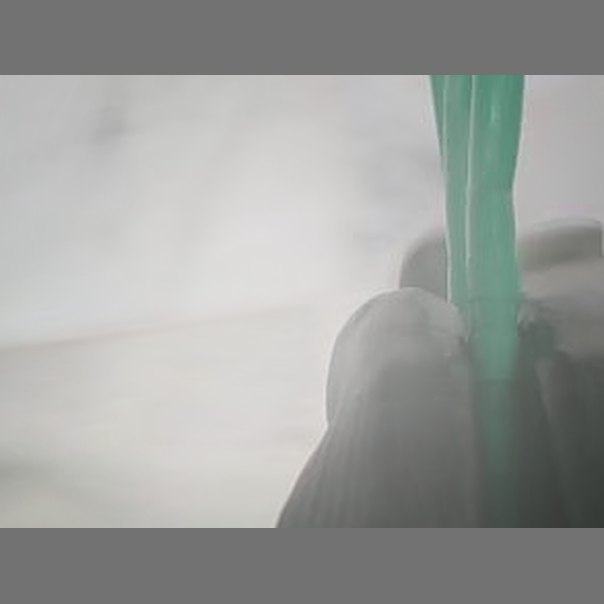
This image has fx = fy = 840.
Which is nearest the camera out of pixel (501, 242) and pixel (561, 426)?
pixel (561, 426)

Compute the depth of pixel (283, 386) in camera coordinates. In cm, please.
63.3 cm

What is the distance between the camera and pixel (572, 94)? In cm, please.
56.7 cm

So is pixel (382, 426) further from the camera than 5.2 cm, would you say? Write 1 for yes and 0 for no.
1

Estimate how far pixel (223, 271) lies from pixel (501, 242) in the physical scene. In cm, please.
54.4 cm

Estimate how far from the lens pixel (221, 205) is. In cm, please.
61.9 cm

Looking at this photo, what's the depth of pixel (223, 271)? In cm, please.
62.6 cm

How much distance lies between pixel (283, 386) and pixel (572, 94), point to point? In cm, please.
29.9 cm

